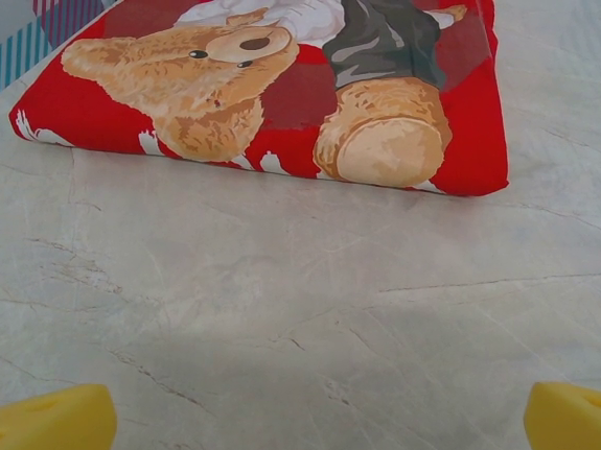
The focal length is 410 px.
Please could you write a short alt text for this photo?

A red item with a teddy bear print rests on a grey, marble-look surface between two yellow gripper tips.

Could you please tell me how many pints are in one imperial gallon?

There are eight imperial pints in one imperial gallon.

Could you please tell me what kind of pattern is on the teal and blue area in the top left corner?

It has a pattern of stripes.

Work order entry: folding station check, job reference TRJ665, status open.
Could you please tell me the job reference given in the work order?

TRJ665

From the fingertips, how far forward (along the gripper axis) is the red t-shirt seen at (281, 94)?

The approach depth from the fingertips to the red t-shirt seen at (281, 94) is about 0.142 m.

Which side of the fingers is the red t-shirt seen at (281, 94) on, and how far over?

Compared with the fingertips, the red t-shirt seen at (281, 94) sits off to the side by 0.017 m to the left.

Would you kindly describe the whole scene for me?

A red item printed with a teddy bear lies on a pale grey surface with marble-like veins. Part of a teal and blue patterned area shows at the top left, and two yellow gripper tips are visible in the bottom corners.

